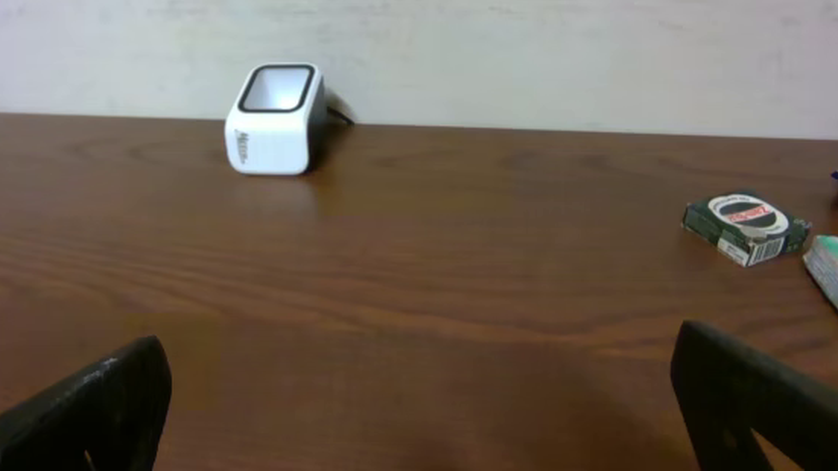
The lateral move that lines the hand up with the dark green Zam-Buk box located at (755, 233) is 10 inches to the right.
Counting only the direction the gripper points, the dark green Zam-Buk box is ahead of the jaw tips by 10 inches.
